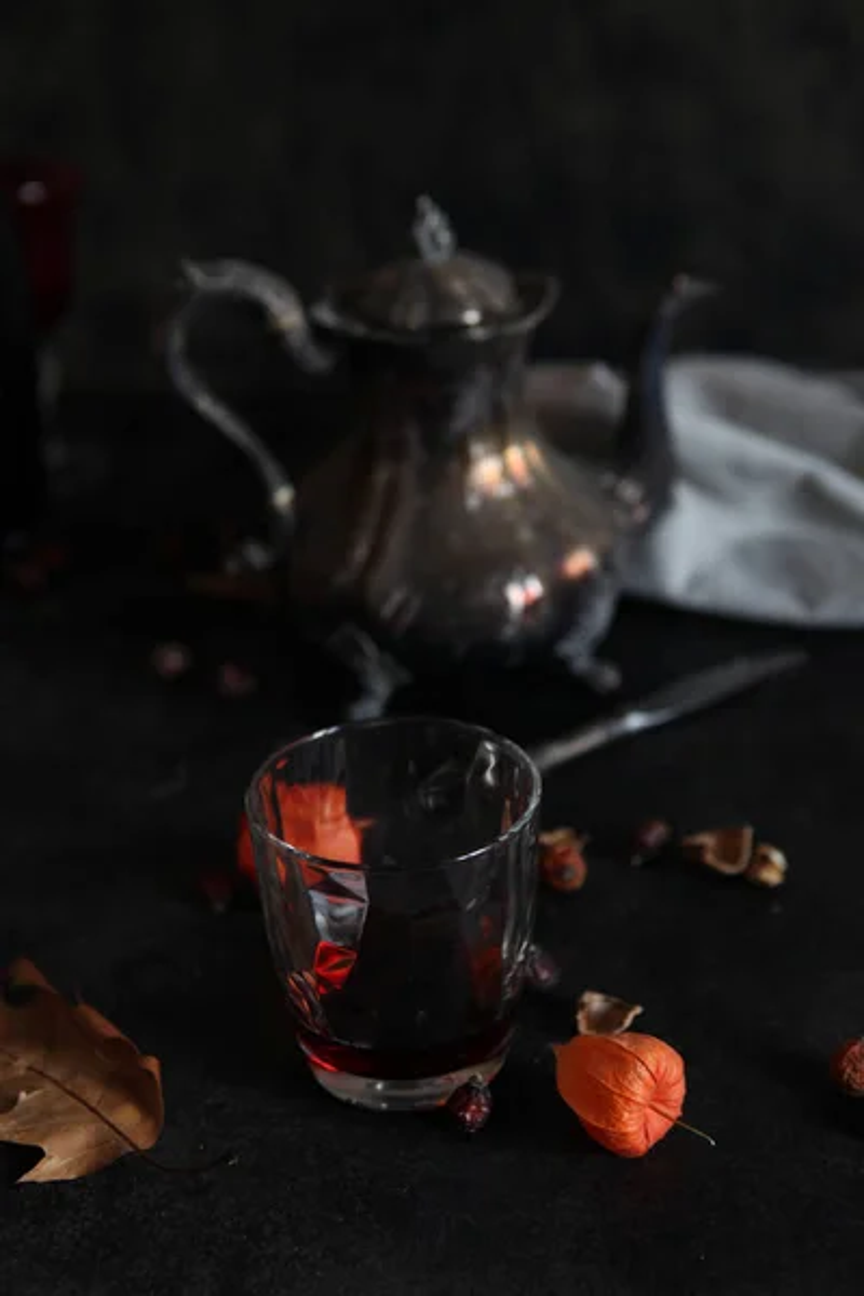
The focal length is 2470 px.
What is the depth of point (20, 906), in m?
0.899
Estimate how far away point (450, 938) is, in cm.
78.1
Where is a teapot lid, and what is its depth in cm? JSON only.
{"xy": [433, 286], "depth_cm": 94.9}
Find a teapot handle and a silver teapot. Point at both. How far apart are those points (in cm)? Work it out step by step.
Teapot handle: at (206, 396), depth ~ 101.4 cm
Silver teapot: at (443, 467), depth ~ 97.1 cm
Gap across the image ~ 10.3 cm
Depth gap = 101.4 - 97.1 = 4.3 cm
Straight-line distance = sqrt(gap across the image**2 + depth gap**2) = sqrt(10.3**2 + 4.3**2) = 11.2 cm
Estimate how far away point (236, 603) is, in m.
1.150
